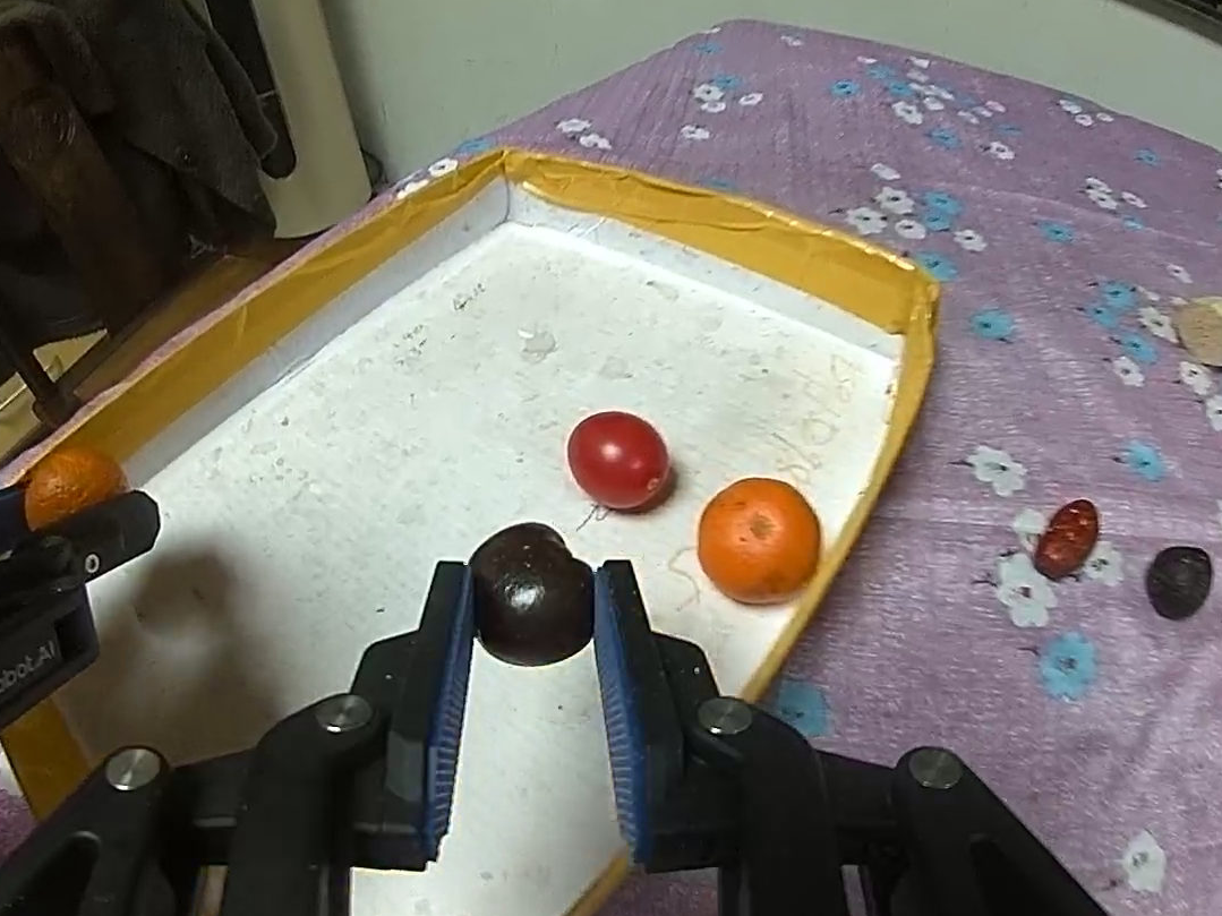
### If this scene were split into depth-ordered layers for compositing, would the layer for the red fruit @ [614, 452] sit above the layer for the dark round fruit @ [532, 590]?
No.

### To touch the dark round fruit @ [532, 590], would the camera have to travel farther than the red fruit @ [614, 452] is from it?
No.

